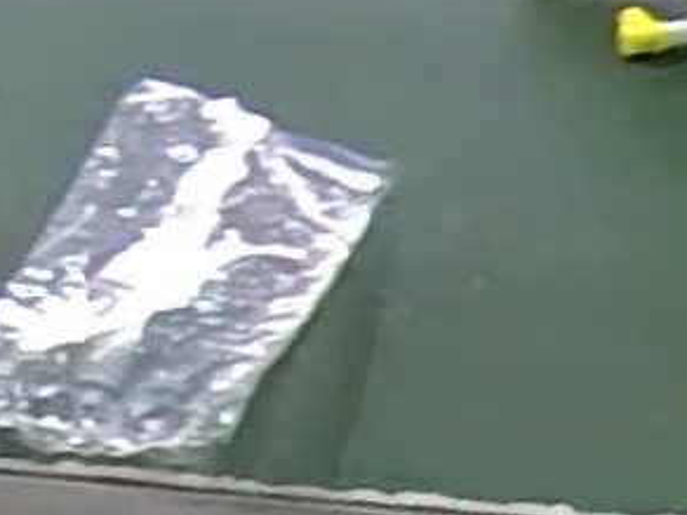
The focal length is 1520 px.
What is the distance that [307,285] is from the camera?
2.891 ft

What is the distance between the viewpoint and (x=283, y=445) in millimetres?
790

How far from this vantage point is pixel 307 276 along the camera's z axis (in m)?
0.883

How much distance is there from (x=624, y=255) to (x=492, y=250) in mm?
80

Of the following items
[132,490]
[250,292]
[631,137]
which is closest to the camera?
[132,490]

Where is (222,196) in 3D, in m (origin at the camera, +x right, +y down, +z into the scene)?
(-0.069, -0.035, 0.869)

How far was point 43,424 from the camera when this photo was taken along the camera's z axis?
781 millimetres

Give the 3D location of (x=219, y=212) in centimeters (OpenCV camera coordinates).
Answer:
(-7.0, -2.6, 86.6)

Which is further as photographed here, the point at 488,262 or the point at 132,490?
the point at 488,262

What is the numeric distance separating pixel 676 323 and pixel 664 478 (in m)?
0.128

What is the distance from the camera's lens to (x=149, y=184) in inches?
34.06

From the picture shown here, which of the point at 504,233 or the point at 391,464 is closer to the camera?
the point at 391,464

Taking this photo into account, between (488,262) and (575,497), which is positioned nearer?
(575,497)

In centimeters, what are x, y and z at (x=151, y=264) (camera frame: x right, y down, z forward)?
(-10.5, 0.4, 83.1)

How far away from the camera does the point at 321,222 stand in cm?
90.3

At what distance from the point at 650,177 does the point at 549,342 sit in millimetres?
179

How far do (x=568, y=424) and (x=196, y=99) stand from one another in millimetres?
296

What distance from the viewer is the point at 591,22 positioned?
3.704 ft

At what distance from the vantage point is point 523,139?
1.074 m

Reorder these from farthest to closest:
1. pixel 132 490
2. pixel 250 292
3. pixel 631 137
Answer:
pixel 631 137, pixel 250 292, pixel 132 490

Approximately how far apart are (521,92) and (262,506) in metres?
0.451

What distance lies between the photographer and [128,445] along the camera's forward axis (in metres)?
0.779

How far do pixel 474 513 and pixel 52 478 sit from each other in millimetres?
215
